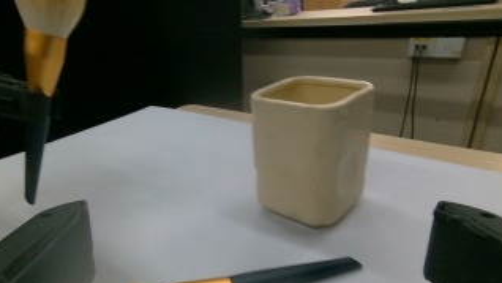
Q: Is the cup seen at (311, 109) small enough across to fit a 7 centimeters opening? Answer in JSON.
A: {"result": false}
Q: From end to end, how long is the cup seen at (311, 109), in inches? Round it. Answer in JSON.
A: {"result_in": 5}
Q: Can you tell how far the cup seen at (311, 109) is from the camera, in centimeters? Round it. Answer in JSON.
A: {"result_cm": 24}
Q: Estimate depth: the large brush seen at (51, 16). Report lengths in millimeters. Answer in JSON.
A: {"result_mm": 231}
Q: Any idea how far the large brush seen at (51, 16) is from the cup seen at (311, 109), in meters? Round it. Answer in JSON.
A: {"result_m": 0.19}
